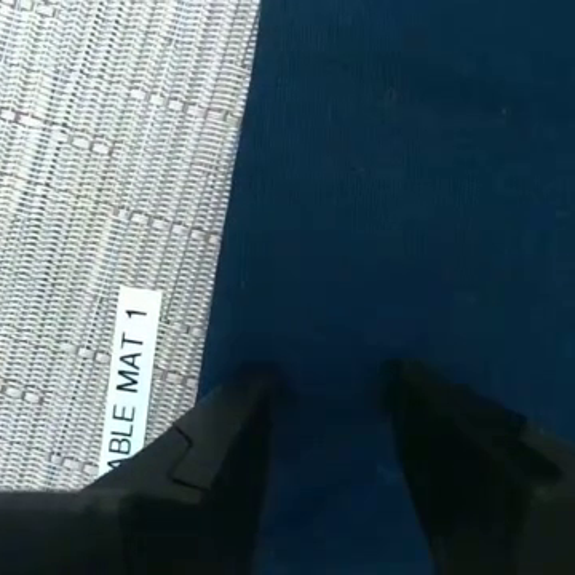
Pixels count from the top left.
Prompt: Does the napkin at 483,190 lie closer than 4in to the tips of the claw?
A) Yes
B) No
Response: A)

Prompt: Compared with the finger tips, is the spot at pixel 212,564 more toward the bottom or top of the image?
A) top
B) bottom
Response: B)

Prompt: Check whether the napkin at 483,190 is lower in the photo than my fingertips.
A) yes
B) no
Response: B)

